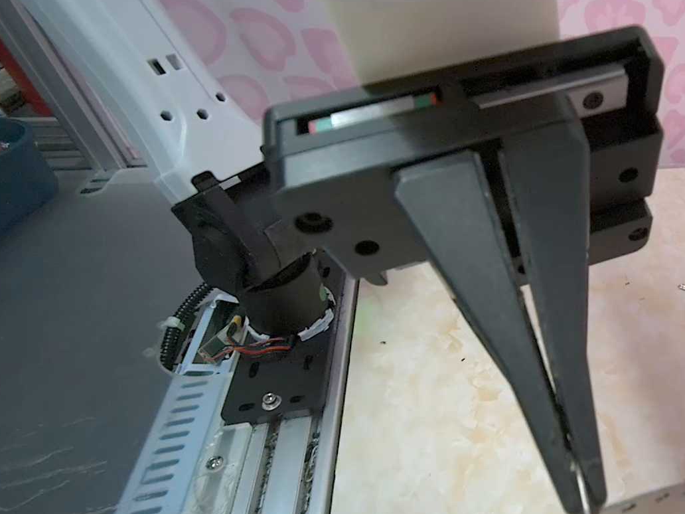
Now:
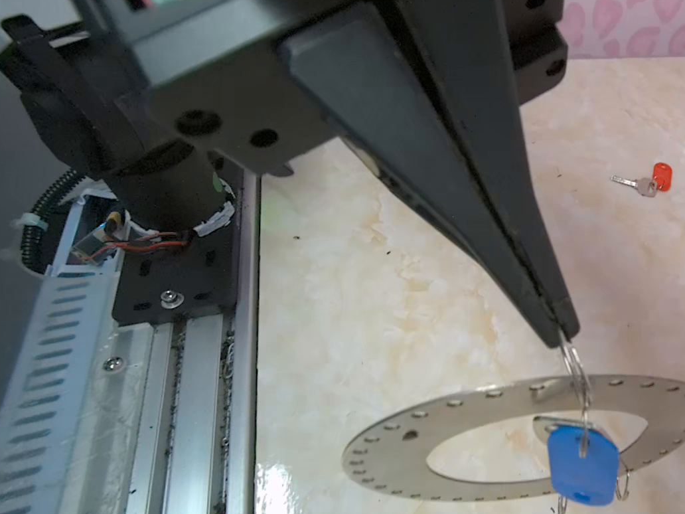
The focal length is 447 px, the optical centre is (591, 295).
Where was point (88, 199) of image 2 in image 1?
[218, 303]
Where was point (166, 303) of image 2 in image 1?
[266, 405]
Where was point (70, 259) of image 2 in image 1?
[196, 358]
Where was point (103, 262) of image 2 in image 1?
[221, 362]
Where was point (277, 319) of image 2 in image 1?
[358, 424]
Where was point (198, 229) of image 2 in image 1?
[301, 334]
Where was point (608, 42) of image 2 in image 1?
[676, 151]
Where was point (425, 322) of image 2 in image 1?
[492, 434]
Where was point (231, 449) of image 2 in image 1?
out of view
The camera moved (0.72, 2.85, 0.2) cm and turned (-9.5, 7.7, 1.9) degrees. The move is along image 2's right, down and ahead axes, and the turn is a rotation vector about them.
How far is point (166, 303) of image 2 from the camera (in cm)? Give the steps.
In image 1: (266, 405)
Lens distortion: small, but non-square pixels can throw off triangulation
Depth by eye ≈ 32.1 cm
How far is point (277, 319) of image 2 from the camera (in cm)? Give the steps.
In image 1: (358, 424)
Lens distortion: small, but non-square pixels can throw off triangulation
Depth by eye ≈ 34.1 cm
